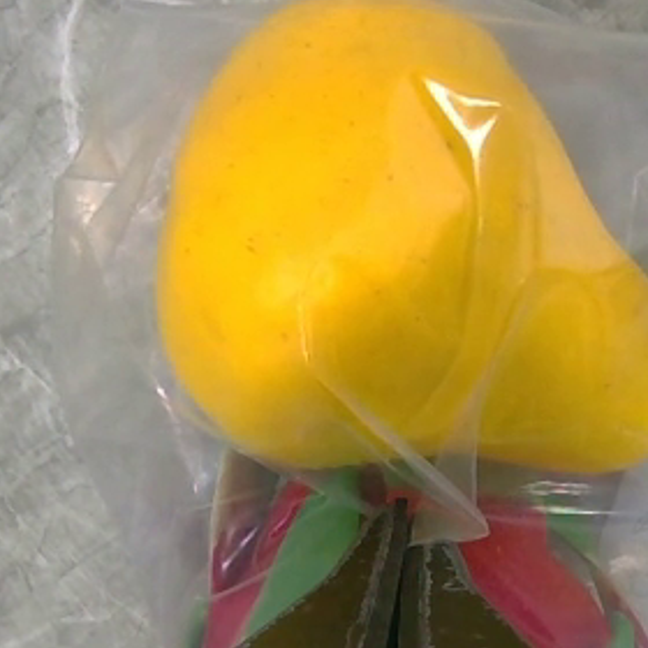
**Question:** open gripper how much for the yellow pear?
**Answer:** Roughly 67 mm.

